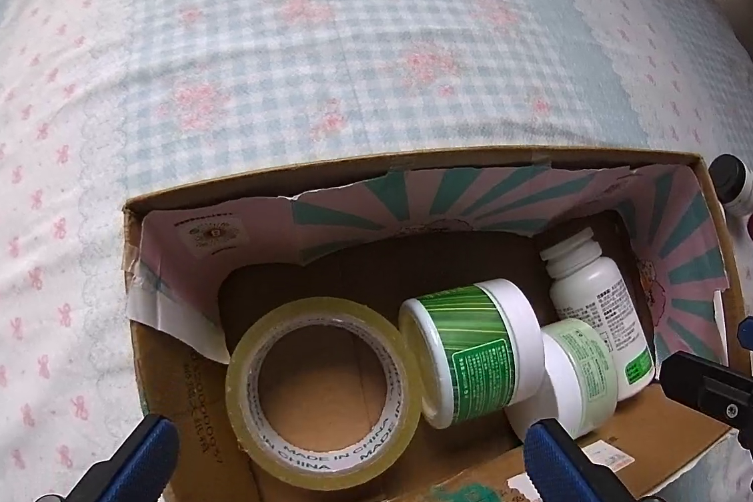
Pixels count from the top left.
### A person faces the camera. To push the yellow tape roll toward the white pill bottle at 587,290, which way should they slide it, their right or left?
Left

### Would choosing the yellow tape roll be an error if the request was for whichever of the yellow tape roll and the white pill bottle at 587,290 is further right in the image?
Yes

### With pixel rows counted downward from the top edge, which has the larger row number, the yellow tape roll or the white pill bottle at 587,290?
The yellow tape roll

